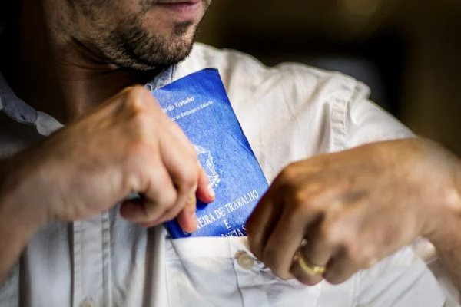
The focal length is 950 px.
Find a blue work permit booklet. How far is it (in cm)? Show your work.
Pixel: (215, 153)
Edges: (194, 73), (237, 236)
Size in the image = √((237 − 194)² + (236 − 73)²) = 169 px
Real size ≈ 12.1 cm
Depth = focal length × real size / size in the image = 950 × 12.1 / 169 = 68.0 cm
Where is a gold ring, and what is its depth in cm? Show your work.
Pixel: (310, 267)
Edges: (297, 259), (323, 274)
Size in the image = √((323 − 297)² + (274 − 259)²) = 30 px
Real size ≈ 1.7 cm
Depth = focal length × real size / size in the image = 950 × 1.7 / 30 = 53.8 cm
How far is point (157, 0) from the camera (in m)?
0.697
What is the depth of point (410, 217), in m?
0.544
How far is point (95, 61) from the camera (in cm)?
75.3
